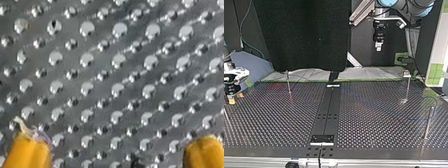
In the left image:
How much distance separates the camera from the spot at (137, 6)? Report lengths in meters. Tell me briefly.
Measured from the camera, the spot at (137, 6) is 0.238m away.
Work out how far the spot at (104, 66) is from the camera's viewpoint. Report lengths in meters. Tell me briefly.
Relative to the camera, the spot at (104, 66) sits at a depth of 0.253m.
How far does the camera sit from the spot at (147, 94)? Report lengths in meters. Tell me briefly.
From where the picture was taken, the spot at (147, 94) is about 0.261m away.
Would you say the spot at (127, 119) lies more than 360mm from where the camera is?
No
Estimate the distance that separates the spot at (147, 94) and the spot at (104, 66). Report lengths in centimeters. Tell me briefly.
The real-world distance between the spot at (147, 94) and the spot at (104, 66) is approximately 3.4cm.
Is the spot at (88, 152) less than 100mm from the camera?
No
